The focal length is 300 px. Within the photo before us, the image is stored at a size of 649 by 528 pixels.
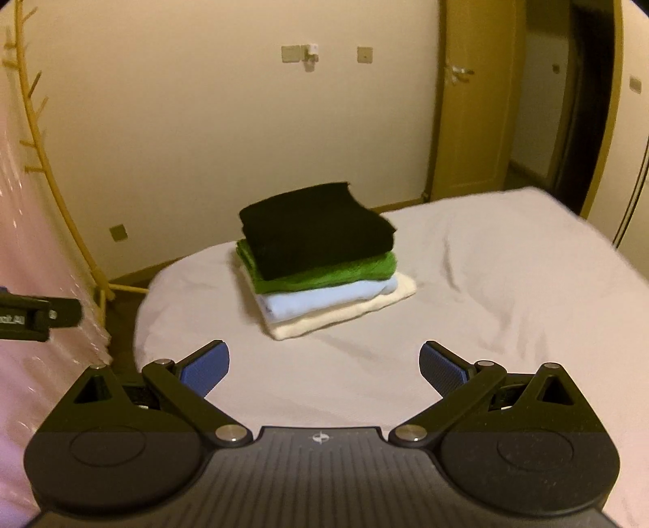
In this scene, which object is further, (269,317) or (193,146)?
(193,146)

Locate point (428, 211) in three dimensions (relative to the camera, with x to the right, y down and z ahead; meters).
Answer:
(0.325, -0.192, 0.861)

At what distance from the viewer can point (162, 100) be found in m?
1.06

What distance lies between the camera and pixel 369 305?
0.60 m

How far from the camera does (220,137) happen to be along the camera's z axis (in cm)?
130.3

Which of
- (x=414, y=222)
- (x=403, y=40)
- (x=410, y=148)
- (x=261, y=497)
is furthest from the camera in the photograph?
(x=410, y=148)

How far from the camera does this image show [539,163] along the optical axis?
93.50 inches

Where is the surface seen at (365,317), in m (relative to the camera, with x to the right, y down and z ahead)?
(0.088, 0.083, 0.592)

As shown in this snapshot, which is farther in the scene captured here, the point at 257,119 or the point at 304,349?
the point at 257,119

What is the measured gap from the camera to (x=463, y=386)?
0.07 m

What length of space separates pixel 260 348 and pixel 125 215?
50.54 inches

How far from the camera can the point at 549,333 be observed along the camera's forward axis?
0.50 meters

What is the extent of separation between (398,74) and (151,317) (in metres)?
1.67

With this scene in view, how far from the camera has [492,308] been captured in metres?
0.56

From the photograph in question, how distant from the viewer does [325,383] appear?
484 mm

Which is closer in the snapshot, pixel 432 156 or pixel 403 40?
pixel 403 40

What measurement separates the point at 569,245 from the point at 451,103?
1172 millimetres

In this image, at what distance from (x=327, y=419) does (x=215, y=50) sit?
1450mm

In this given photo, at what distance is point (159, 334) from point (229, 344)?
0.17 meters

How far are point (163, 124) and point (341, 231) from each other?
3.814ft

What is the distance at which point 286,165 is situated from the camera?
153.2 cm

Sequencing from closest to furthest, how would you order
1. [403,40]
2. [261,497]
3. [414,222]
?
[261,497], [414,222], [403,40]

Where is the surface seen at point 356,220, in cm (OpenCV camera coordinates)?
(6.6, -10.2, 56.0)
